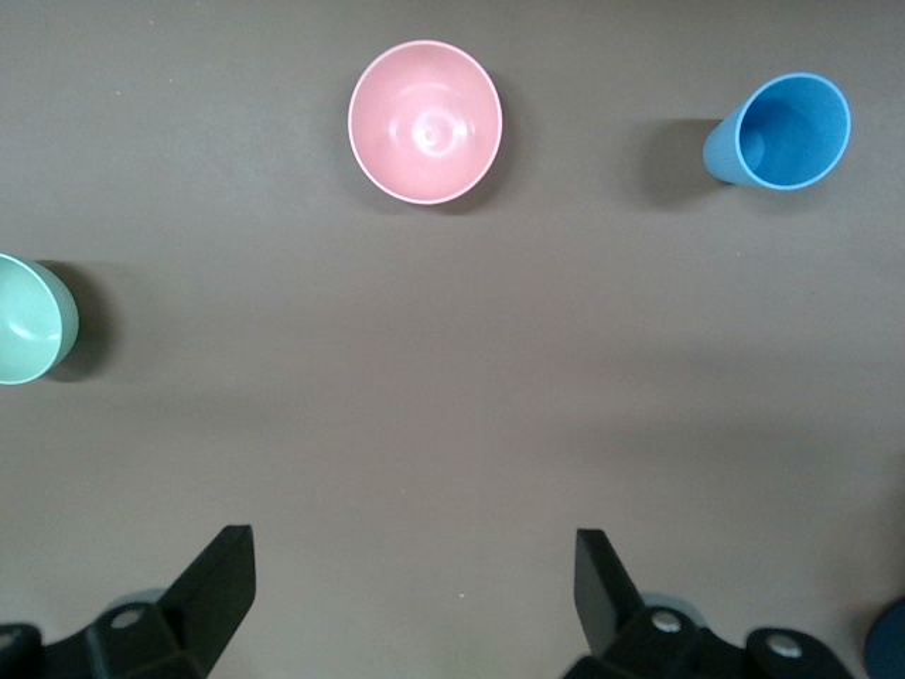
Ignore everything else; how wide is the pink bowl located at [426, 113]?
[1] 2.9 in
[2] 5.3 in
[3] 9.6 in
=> [2] 5.3 in
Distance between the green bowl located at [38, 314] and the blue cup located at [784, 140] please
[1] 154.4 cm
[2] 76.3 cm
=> [2] 76.3 cm
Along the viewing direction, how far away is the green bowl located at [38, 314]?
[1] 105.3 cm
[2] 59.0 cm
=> [2] 59.0 cm
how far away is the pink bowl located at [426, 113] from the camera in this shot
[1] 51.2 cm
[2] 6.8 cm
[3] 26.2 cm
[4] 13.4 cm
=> [1] 51.2 cm
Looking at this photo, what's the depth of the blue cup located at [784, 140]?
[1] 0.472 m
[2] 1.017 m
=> [1] 0.472 m
